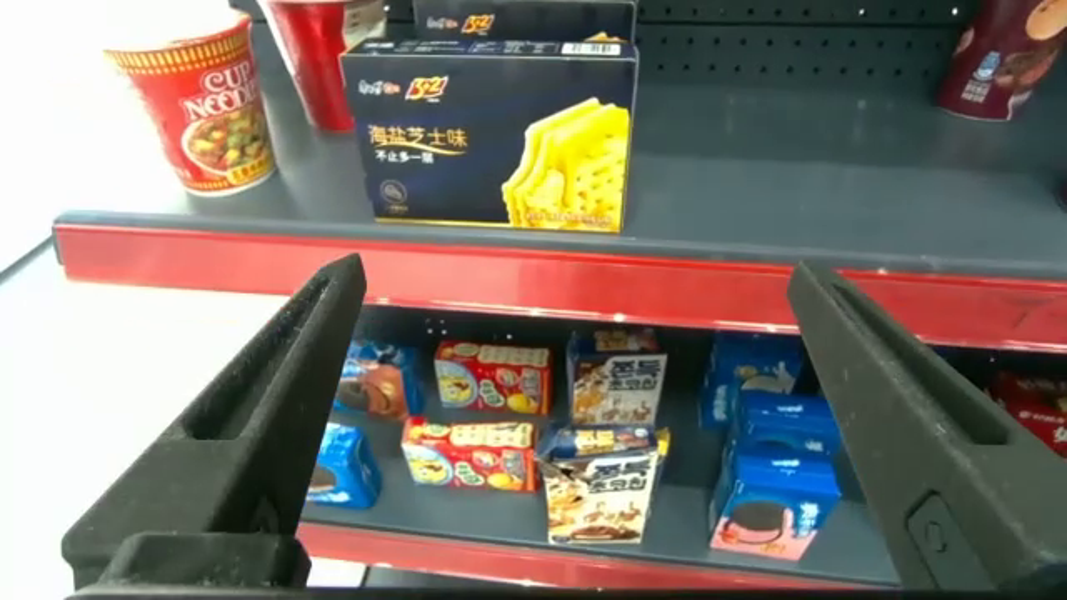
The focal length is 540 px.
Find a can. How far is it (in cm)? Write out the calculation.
Position in the image: (194, 77)
Endpoints: (179, 40), (229, 194)
Size in the image = √((229 - 179)² + (194 - 40)²) = 162 px
Real size ≈ 10.2 cm
Distance = focal length × real size / size in the image = 540 × 10.2 / 162 = 34.0 cm
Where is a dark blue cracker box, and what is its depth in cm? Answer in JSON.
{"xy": [757, 360], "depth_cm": 64.6}
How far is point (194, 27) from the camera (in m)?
0.351
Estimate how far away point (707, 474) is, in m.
0.668
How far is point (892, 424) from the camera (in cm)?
8.7
